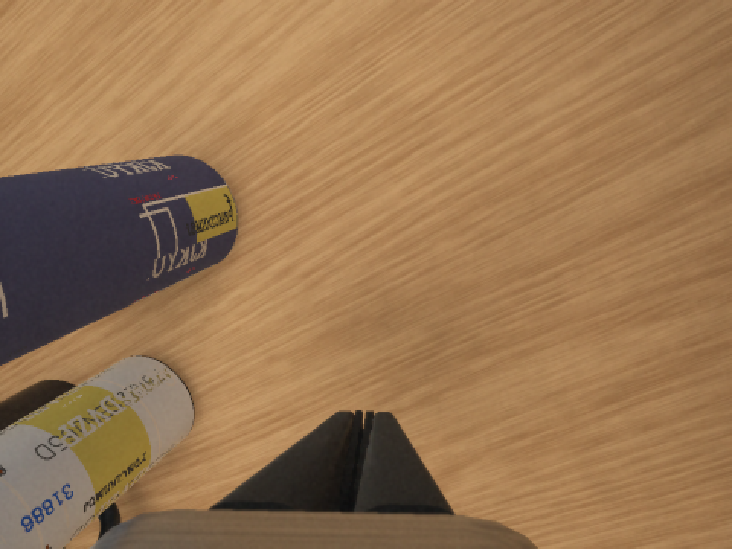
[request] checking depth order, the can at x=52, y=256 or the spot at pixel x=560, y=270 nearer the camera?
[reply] The can at x=52, y=256
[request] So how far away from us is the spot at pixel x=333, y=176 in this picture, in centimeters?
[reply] 23.7 cm
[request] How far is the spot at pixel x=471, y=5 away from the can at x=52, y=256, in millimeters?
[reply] 162 mm
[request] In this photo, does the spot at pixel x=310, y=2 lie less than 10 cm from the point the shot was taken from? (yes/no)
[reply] No
